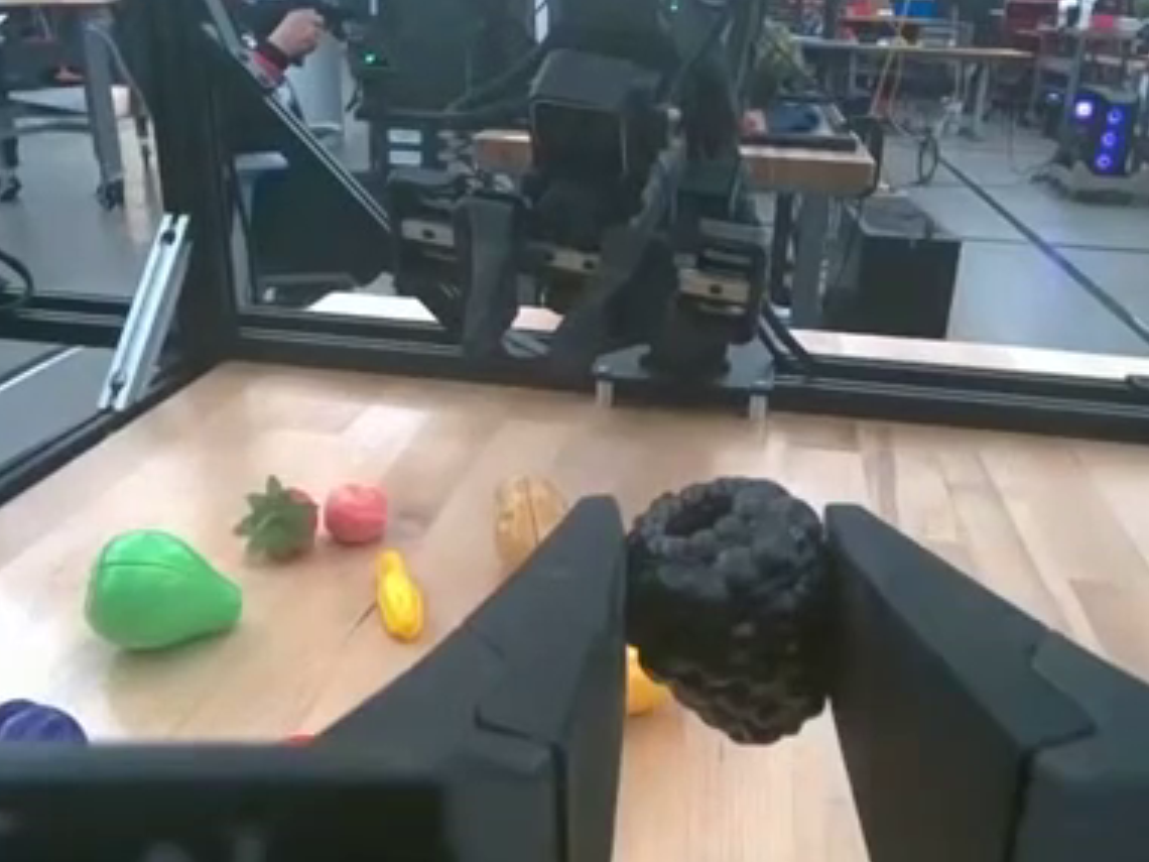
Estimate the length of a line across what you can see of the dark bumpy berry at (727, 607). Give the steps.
Actual span ≈ 2.6 cm
Endpoints: (727, 479), (727, 733)
Span in the image = 733 − 479 = 254 px
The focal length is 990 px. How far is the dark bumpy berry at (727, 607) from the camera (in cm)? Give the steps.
Depth = focal length × actual span / span in the image = 990 × 2.6 / 254 = 10.1 cm
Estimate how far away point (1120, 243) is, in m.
4.579
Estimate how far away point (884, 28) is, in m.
4.924
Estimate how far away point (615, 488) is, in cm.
57.8
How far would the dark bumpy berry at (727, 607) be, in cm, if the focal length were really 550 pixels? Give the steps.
Depth = focal length × actual span / span in the image = 550 × 2.6 / 254 = 5.6 cm
